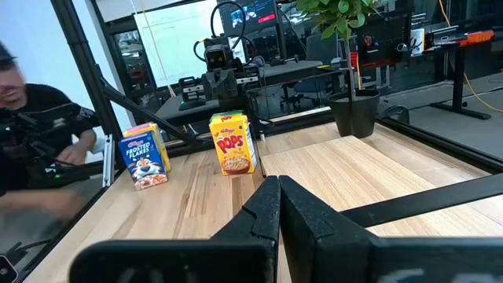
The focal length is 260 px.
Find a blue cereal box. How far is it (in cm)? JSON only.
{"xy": [138, 146], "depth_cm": 56.7}
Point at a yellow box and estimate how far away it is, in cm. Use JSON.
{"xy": [229, 129], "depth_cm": 52.7}
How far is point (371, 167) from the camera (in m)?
0.403
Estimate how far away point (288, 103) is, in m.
4.377
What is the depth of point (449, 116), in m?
3.172
